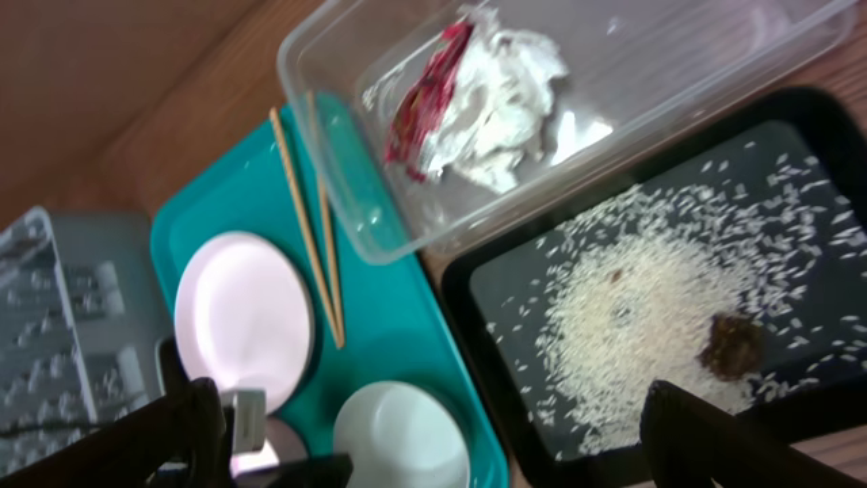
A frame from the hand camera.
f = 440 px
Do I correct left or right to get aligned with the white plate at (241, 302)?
left
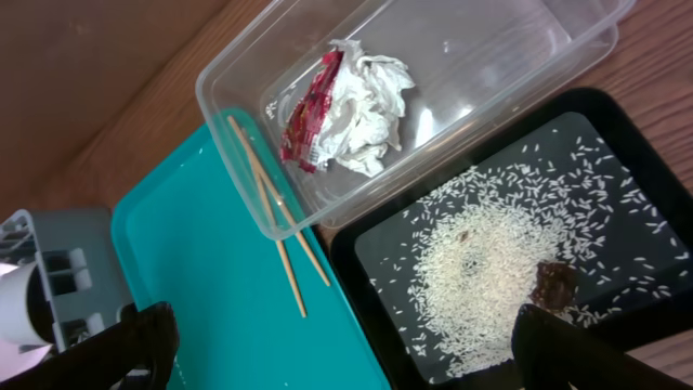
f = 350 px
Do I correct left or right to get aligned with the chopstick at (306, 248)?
left
